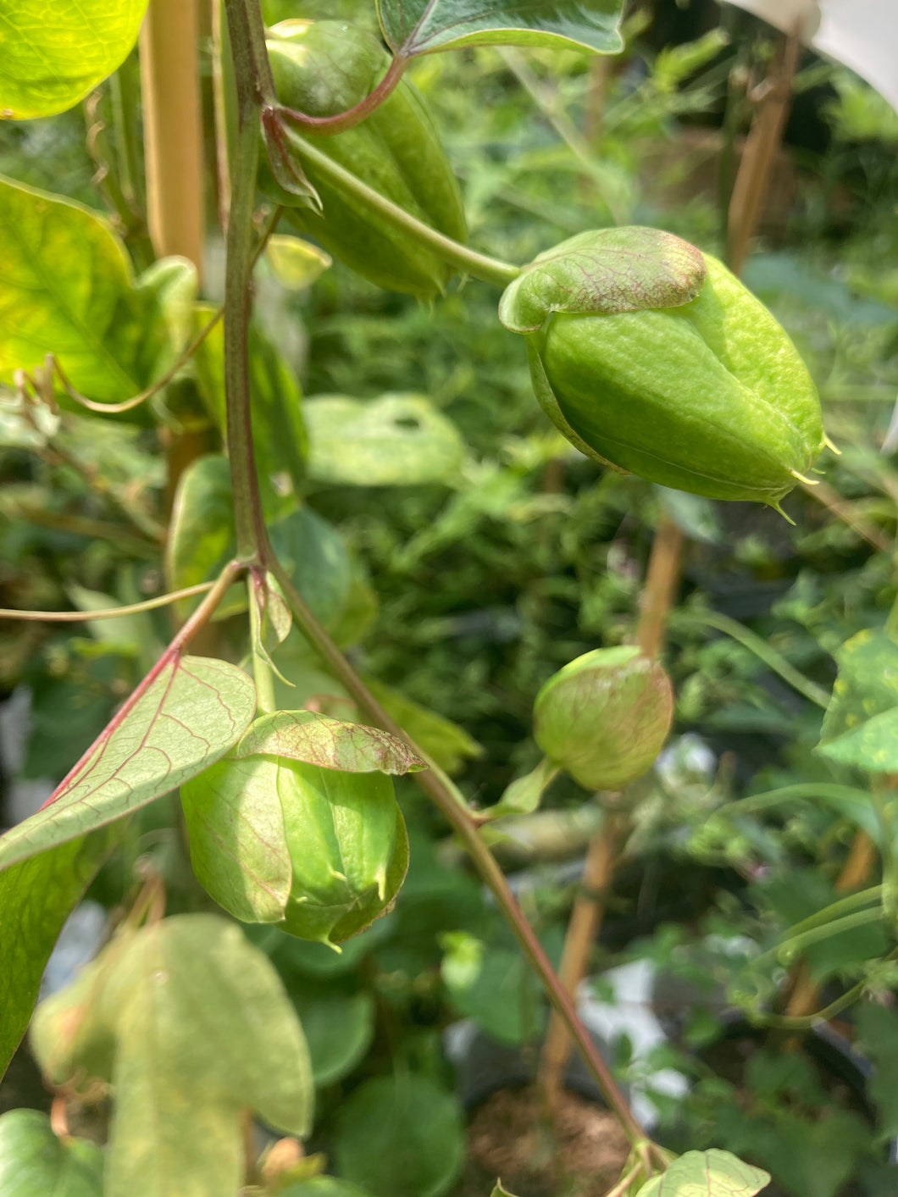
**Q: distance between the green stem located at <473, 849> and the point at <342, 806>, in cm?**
~4.4 cm

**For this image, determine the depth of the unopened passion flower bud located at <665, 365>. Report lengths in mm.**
~164 mm

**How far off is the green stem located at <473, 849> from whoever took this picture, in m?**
~0.209 m

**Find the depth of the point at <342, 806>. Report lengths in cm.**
~17.3 cm

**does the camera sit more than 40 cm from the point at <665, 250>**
no

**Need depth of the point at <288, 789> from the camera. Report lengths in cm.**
~17.1 cm

